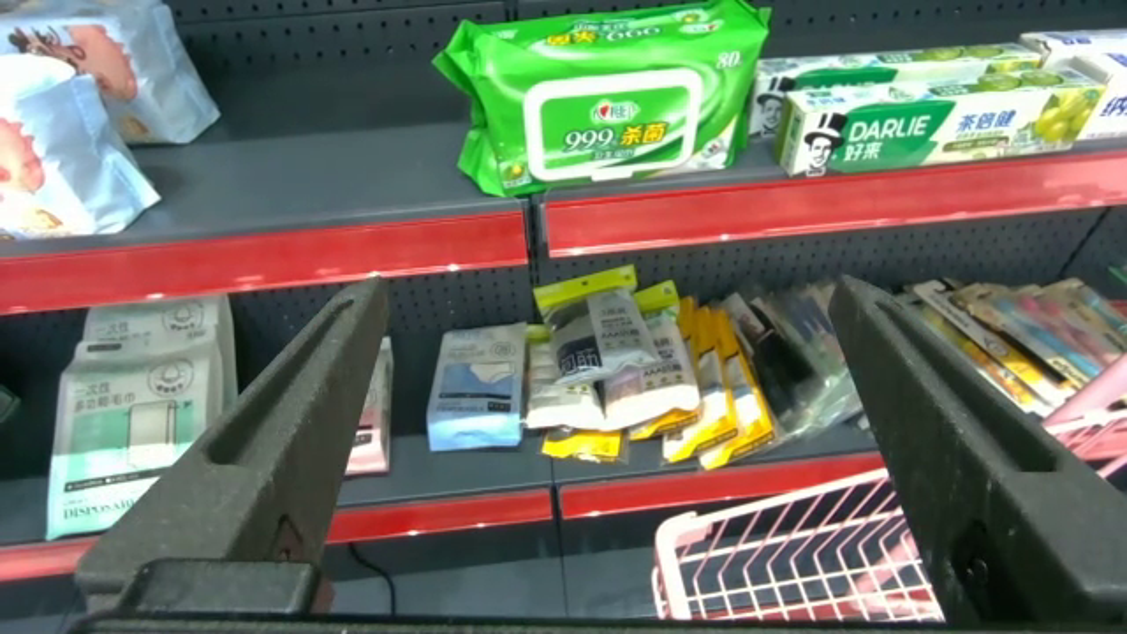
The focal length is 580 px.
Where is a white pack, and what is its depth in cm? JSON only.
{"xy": [76, 191], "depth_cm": 38.8}
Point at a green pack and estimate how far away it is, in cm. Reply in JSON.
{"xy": [608, 90], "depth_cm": 36.7}
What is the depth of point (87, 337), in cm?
76.6
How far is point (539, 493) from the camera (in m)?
0.723
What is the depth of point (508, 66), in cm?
35.6
